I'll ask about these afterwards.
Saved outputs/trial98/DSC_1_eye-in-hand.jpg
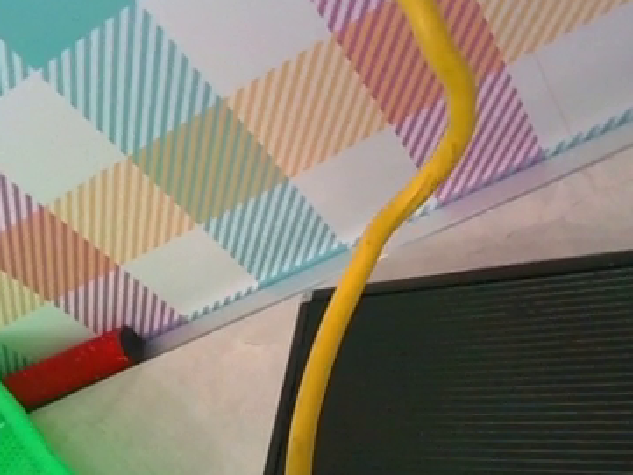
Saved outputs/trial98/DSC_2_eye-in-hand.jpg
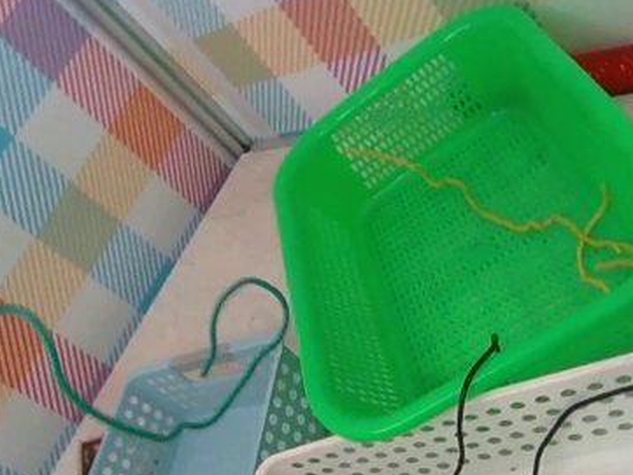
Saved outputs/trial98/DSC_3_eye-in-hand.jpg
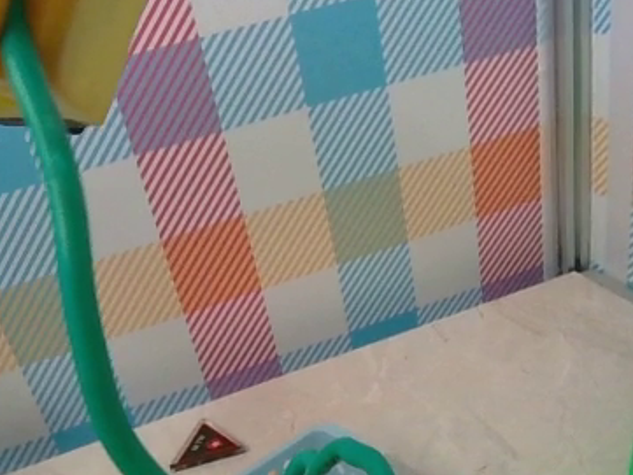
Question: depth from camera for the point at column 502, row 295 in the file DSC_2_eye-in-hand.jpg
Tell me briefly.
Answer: Maybe 543 millimetres.

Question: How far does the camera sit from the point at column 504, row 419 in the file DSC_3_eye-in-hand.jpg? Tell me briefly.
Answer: Close to 593 millimetres.

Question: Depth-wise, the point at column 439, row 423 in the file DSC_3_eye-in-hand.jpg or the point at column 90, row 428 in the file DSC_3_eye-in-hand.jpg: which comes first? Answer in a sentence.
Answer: The point at column 439, row 423 in the file DSC_3_eye-in-hand.jpg is nearer.

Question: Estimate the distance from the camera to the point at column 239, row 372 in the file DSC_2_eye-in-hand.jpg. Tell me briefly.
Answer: 613 millimetres.

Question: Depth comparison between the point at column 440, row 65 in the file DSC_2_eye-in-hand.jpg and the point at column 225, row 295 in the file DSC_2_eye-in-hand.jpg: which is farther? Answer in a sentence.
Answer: It would be the point at column 225, row 295 in the file DSC_2_eye-in-hand.jpg.

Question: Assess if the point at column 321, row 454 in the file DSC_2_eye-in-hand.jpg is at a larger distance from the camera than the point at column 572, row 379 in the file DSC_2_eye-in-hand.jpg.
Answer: yep

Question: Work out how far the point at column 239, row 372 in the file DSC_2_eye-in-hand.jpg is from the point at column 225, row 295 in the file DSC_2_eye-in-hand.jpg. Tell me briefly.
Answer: 199 millimetres

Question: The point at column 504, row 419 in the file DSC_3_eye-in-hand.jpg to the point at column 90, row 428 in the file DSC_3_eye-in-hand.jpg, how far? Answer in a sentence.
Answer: I'd say 435 millimetres.

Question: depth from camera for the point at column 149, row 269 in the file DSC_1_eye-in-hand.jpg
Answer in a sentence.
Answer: I'd estimate 606 millimetres.

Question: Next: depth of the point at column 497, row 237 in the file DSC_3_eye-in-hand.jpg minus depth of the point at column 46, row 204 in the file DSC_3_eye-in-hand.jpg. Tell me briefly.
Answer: Roughly 190 millimetres farther from the camera.

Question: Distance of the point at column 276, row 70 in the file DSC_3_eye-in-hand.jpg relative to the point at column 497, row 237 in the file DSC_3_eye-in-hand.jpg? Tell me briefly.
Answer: About 335 millimetres apart.

